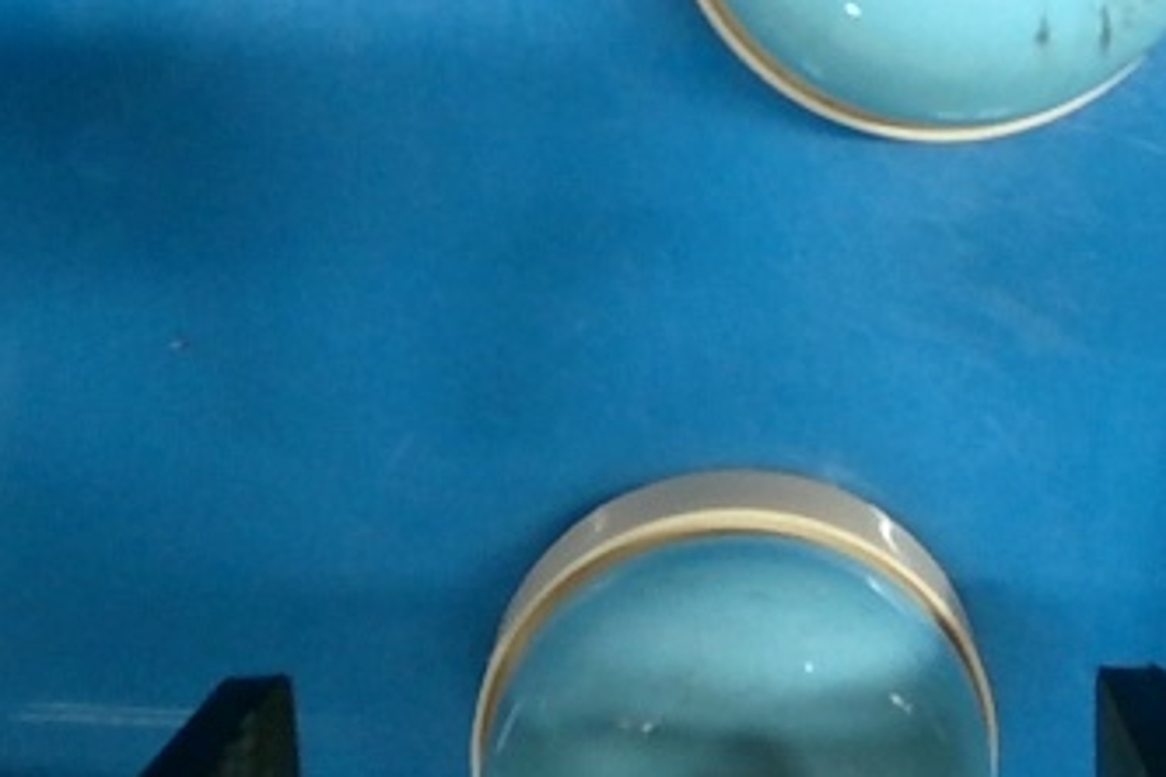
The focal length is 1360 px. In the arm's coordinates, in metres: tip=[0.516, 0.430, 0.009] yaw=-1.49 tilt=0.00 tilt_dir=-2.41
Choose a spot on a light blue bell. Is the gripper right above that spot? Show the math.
Light blue bell: pixel (737, 740)
Going straight down, the gripper lands at: (696, 694)
Offset right in the image ≈ 0.006 m
Offset up in the image ≈ 0.007 m, ignoring height (the point only appears below the landing spot because of the viewpoint)
Image right, in the arm's axes = (cos(yaw), sin(yaw)) = (cos(-1.49), sin(-1.49)) = (0.081, -0.997)
Image up, in the arm's axes = (-sin(yaw), cos(yaw)) = (0.997, 0.081)
Move = offset right × image right + offset up × image up = 0.006 × (0.081, -0.997) + 0.007 × (0.997, 0.081) = (0.007, -0.005) m
Goal = tip + move = (0.516, 0.430) + (0.007, -0.005) = (0.523, 0.425) m
Length of the move = √(0.007² + (-0.005)²) = 0.009 m
Lined up (within 0.02 m)? 0.009 < 0.02, so yes
